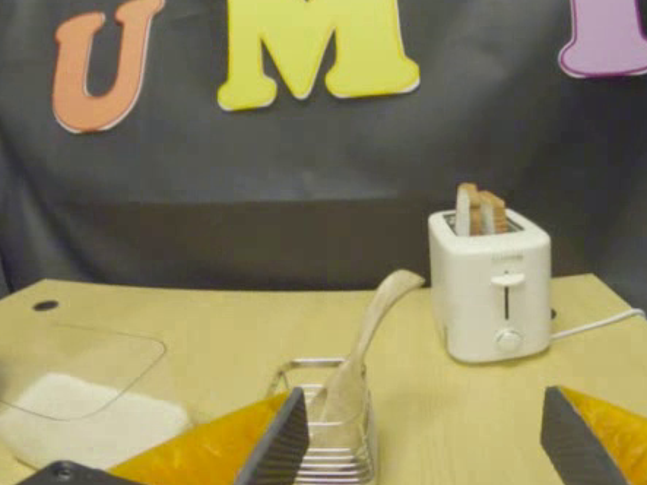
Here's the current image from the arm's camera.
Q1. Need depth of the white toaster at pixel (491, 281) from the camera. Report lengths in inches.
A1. about 19.2 inches

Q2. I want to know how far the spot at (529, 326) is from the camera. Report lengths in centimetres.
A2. about 49.3 centimetres

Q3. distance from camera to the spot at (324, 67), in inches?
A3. about 28.8 inches

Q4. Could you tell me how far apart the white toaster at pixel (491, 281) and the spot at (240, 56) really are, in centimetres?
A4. about 60.3 centimetres

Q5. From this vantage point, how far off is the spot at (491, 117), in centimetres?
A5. about 66.1 centimetres

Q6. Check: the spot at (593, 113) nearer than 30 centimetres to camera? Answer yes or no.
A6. no

